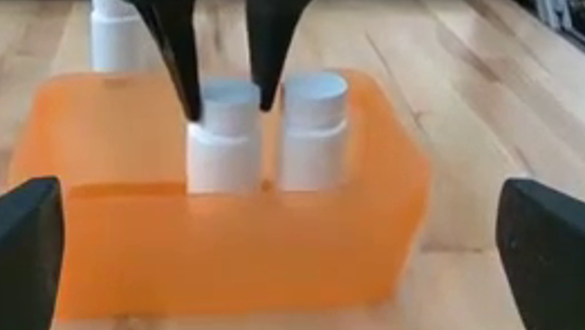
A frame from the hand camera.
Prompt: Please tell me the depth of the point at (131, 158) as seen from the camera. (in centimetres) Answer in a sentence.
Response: The depth of the point at (131, 158) is 43.4 centimetres.

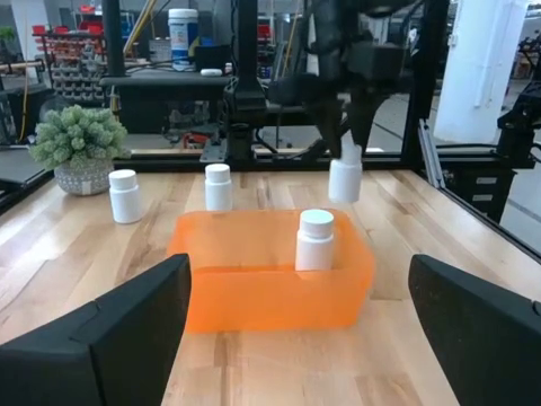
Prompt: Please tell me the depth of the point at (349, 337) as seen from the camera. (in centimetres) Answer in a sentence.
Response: The depth of the point at (349, 337) is 34.5 centimetres.

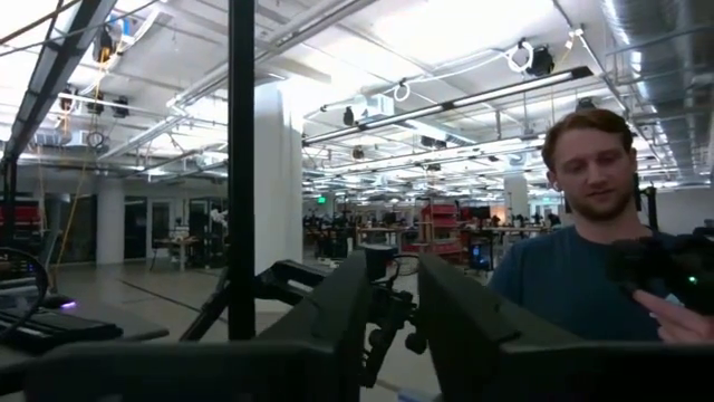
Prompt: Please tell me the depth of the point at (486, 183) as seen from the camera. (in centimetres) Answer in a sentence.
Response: The depth of the point at (486, 183) is 525.3 centimetres.

